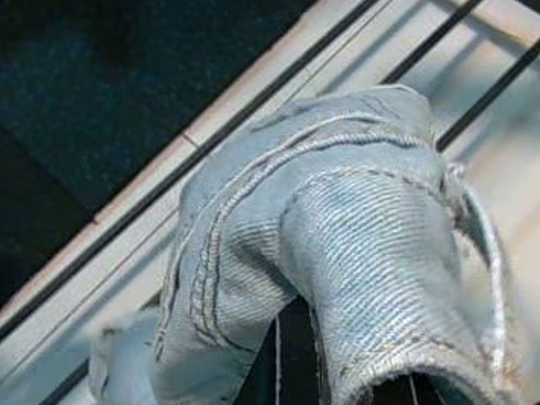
Need depth of point (436, 373) from the camera. (in centimetres)
Approximately 7.5 centimetres.

Is distance camera to the pale denim garment at (325, 231) smaller than 4 centimetres? Answer yes or no.
no

For this image, determine the depth of point (466, 43). (in centimetres)
91.9 centimetres, roughly.

Give me the direct distance from the pale denim garment at (325, 231) to point (59, 163). (in centimetres)
approx 91.4 centimetres

At what distance from the camera does point (252, 52) appear, in centimetres?
Maybe 97.3 centimetres.

